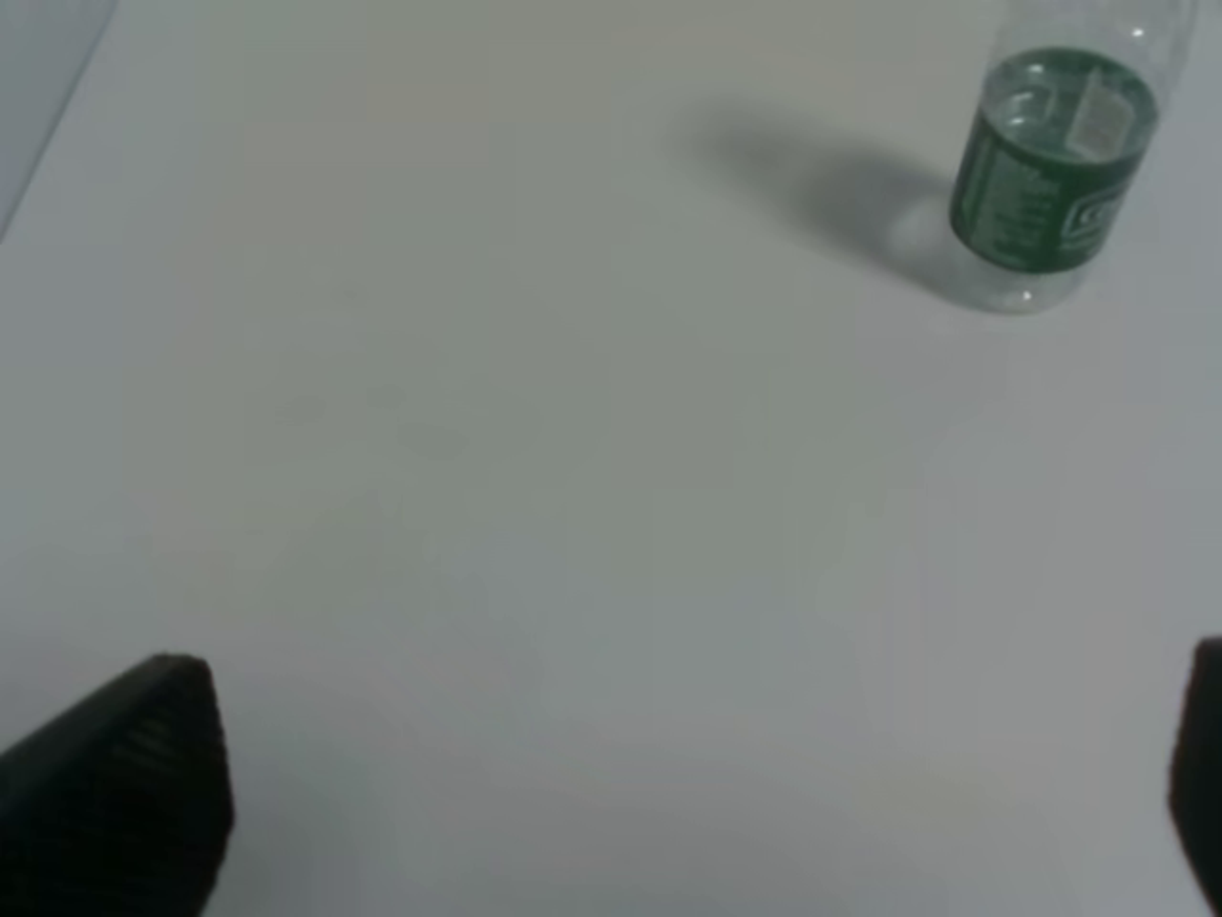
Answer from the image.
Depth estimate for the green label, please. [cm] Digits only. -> 39.3
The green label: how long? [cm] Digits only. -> 8.1
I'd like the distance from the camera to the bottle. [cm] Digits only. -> 37.5
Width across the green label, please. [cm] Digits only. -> 5.4
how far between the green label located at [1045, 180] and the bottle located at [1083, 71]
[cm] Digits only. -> 3.6
